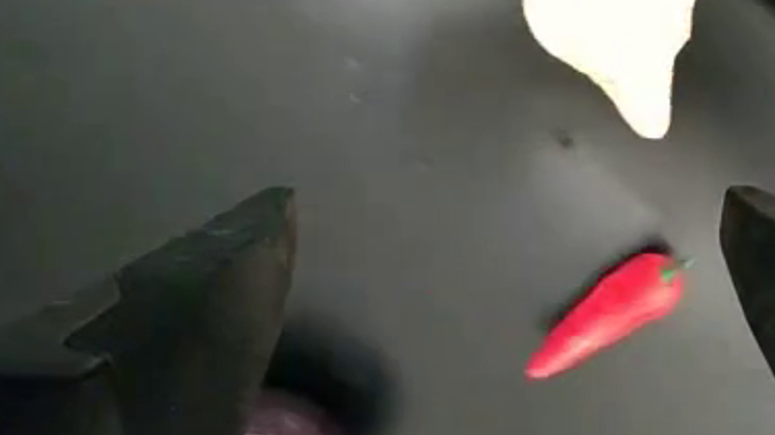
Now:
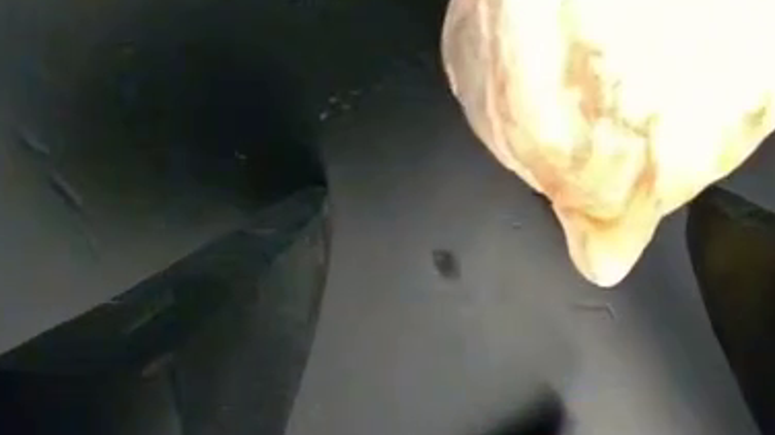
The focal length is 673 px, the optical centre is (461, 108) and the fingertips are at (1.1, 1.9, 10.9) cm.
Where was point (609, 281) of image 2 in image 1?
[653, 134]
